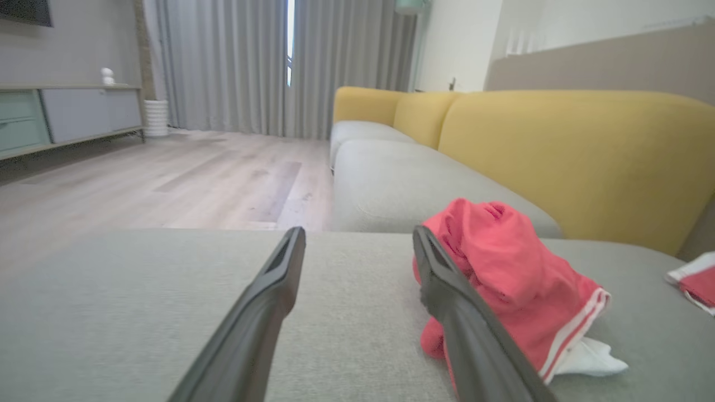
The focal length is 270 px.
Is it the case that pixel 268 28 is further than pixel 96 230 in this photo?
Yes

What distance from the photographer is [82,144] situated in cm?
219.2

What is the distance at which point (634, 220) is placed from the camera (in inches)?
24.51

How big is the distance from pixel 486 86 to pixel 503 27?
34.0 cm

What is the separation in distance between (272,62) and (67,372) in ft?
12.160

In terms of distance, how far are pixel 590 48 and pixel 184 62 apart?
3812mm

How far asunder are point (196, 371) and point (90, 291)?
321mm

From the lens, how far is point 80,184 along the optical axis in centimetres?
144.6

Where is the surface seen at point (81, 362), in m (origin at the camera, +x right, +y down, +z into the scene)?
(-0.207, 0.112, 0.193)

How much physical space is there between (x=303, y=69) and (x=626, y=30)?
3.027m

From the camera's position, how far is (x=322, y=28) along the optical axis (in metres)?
3.158

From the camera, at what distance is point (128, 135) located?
8.577 ft

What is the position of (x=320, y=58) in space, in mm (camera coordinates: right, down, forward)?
(-442, -1872, 3279)

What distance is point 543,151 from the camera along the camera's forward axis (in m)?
0.828

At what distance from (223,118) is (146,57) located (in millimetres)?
995

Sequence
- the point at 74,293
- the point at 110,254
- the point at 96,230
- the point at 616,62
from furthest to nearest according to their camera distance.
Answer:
the point at 96,230 > the point at 616,62 > the point at 110,254 > the point at 74,293

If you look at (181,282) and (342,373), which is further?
(181,282)

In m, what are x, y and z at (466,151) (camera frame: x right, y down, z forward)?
(0.524, -0.298, 1.314)

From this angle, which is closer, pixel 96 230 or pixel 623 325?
pixel 623 325

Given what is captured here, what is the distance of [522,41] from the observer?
1592 millimetres

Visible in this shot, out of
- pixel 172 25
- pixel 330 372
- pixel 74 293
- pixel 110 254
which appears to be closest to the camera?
pixel 330 372

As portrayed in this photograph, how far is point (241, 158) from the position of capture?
2.298 meters

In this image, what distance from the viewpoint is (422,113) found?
192.1cm
